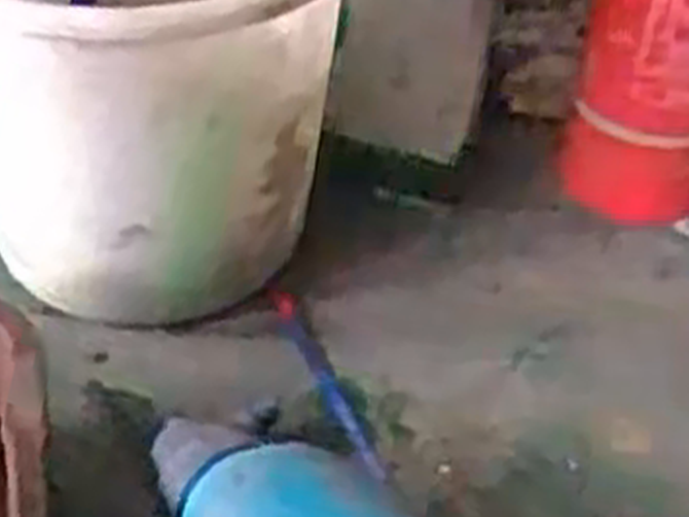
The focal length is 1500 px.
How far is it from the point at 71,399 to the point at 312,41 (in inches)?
12.06

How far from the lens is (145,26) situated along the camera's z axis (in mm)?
862

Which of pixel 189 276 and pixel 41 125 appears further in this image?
pixel 189 276

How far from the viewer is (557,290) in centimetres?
115.4

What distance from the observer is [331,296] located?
1132 mm

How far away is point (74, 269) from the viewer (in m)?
1.06

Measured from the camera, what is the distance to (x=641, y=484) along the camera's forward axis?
3.445ft

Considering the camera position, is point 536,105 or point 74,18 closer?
point 74,18

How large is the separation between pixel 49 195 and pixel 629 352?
1.413ft

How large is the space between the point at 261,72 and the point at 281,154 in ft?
0.27

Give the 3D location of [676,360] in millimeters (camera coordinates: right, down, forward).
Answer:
(233, 72, 1102)

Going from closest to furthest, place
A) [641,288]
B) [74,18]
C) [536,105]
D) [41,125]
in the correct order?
[74,18] → [41,125] → [641,288] → [536,105]

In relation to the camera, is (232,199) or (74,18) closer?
(74,18)

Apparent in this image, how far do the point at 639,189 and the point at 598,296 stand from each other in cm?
12.5

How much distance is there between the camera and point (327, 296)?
3.722 ft

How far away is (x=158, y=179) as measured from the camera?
3.260 ft

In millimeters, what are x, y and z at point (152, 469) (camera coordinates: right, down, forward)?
(-120, 133, 937)

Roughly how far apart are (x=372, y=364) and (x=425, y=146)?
0.724 ft

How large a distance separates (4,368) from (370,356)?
0.29m

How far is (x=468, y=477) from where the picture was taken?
1004 millimetres

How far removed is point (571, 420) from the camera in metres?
1.06

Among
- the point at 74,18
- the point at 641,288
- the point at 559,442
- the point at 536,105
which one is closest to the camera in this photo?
the point at 74,18

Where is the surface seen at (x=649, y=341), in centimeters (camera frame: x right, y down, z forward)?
(21.8, 6.0, 112.3)
